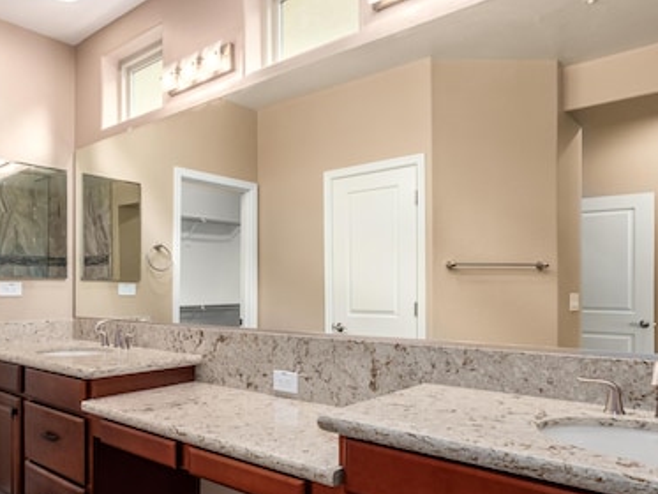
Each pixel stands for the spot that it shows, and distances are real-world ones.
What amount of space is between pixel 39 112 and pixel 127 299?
132 centimetres

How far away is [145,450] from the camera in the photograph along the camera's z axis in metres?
1.58

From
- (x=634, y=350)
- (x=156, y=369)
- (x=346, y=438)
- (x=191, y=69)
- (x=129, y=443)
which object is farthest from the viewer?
(x=191, y=69)

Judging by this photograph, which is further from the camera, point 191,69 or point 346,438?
point 191,69

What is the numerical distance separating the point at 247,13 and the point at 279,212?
3.26 feet

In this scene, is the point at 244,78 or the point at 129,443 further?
the point at 244,78

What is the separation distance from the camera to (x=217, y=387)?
82.3 inches

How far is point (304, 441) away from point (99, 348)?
1.79 metres

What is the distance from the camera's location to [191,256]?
235cm

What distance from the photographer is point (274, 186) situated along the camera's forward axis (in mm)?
2019

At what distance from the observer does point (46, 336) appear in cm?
290

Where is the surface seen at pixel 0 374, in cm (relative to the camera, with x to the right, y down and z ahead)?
(-166, 65, 241)

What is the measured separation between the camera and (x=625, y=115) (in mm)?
1389

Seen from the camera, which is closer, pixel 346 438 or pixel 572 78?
pixel 346 438

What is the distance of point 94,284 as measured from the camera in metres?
2.97

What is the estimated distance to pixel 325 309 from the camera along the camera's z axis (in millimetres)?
1868

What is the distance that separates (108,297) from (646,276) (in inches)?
102

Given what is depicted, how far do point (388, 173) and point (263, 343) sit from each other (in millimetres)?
811

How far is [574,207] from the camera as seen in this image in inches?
56.5

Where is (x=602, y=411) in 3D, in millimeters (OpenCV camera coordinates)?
(652, 401, 1252)

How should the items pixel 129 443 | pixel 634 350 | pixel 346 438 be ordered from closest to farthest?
pixel 346 438, pixel 634 350, pixel 129 443

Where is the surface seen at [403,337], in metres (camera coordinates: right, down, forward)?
(0.24, 0.30, 1.67)

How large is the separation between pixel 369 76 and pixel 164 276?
4.50ft
